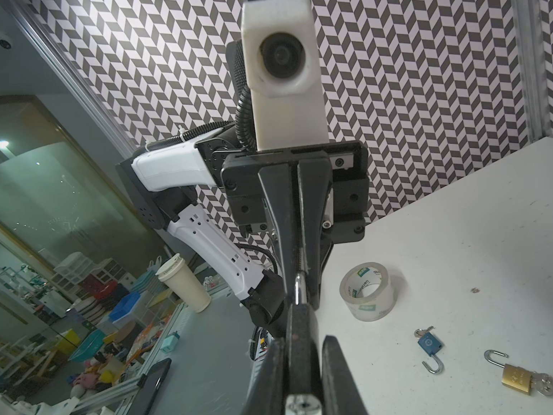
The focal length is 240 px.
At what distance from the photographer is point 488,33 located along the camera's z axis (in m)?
0.543

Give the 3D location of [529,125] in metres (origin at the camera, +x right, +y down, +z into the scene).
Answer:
(0.686, -0.212, 0.599)

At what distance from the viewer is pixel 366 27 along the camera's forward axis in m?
0.569

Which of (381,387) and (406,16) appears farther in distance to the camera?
(406,16)

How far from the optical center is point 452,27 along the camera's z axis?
1.803 feet

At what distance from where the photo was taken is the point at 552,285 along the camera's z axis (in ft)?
1.006

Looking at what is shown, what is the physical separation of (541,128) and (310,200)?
0.835 metres

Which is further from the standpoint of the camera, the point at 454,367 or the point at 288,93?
the point at 454,367

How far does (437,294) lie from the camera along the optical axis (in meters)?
0.399

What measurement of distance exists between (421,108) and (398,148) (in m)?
0.106

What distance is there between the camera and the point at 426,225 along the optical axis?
0.555 m

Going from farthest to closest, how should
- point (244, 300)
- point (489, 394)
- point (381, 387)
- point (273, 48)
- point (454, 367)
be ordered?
point (244, 300)
point (381, 387)
point (454, 367)
point (489, 394)
point (273, 48)

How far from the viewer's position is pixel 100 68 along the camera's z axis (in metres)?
0.662

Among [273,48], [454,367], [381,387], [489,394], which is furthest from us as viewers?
[381,387]

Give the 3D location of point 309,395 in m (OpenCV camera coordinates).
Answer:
(0.010, 0.053, 0.068)

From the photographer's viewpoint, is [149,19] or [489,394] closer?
[489,394]

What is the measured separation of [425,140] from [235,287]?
0.622m

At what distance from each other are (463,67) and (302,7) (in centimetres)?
70.2

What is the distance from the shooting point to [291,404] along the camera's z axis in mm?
68

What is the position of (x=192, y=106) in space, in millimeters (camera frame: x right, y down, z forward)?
(-219, -251, 671)

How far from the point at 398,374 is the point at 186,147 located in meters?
0.425

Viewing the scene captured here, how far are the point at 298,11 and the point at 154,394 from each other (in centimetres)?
78.5

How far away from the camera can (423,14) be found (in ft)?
1.797
